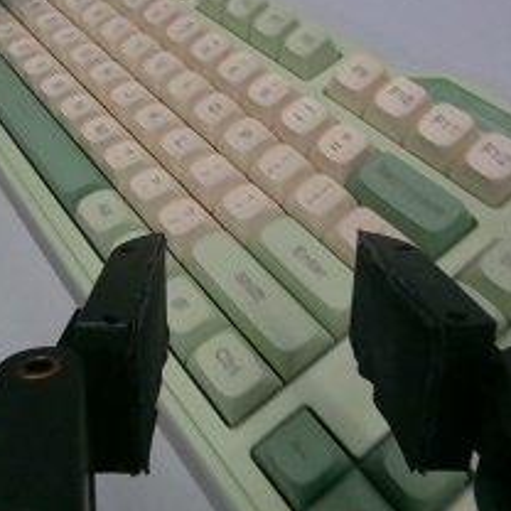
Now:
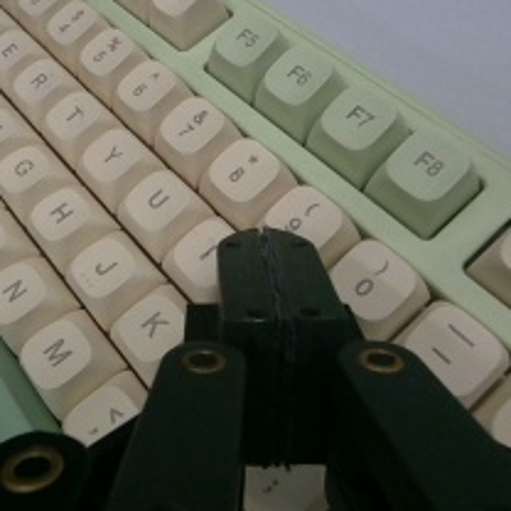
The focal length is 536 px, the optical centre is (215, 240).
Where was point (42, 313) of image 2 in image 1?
[93, 113]
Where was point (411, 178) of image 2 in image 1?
[297, 46]
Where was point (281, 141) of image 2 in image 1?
[234, 39]
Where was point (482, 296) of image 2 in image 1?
[329, 101]
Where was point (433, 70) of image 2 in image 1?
[346, 24]
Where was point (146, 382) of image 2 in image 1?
[146, 142]
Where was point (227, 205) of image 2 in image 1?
[199, 65]
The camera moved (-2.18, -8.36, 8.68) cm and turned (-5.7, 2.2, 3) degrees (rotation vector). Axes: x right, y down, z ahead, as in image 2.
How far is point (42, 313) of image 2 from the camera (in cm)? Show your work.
Same point in image 1: (93, 113)
Lens distortion: small
Corrected for the turn = (93, 113) rotated by (5.7, -2.2, -3) degrees = (59, 61)
Parallax in y = 61 − 313 = -252 px
Pixels from centre = 61 − 240 = -179 px
Depth = (focal length × move down − pixels from centre × move ahead) / parallax = (536 × (-8.36) − (-179) × 8.68) / (-252) = (-4480.96 − (-1553.72)) / (-252) = -2927.24 / (-252) = 11.6 cm
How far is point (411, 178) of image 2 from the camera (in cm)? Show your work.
Same point in image 1: (297, 46)
Lens distortion: small
Corrected for the turn = (297, 46) rotated by (5.7, -2.2, -3) degrees = (267, -19)
Parallax in y = -19 − 178 = -197 px
Pixels from centre = -19 − 240 = -259 px
Depth = (focal length × move down − pixels from centre × move ahead) / parallax = (536 × (-8.36) − (-259) × 8.68) / (-197) = (-4480.96 − (-2248.12)) / (-197) = -2232.84 / (-197) = 11.3 cm
